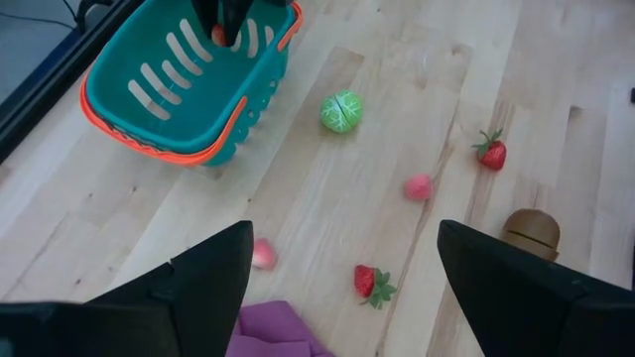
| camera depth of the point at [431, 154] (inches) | 15.6 |
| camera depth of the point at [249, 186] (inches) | 15.0 |
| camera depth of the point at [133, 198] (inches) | 14.7 |
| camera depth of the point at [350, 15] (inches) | 19.1 |
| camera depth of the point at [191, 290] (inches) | 2.6 |
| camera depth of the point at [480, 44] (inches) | 18.3 |
